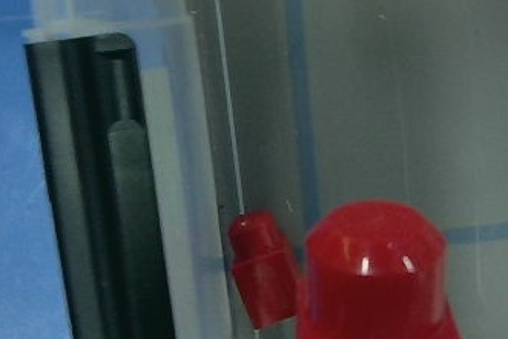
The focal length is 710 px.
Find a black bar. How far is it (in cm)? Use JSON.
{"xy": [86, 77], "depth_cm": 22.5}
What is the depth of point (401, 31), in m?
0.400
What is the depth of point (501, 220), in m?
0.418
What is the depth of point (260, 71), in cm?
39.8
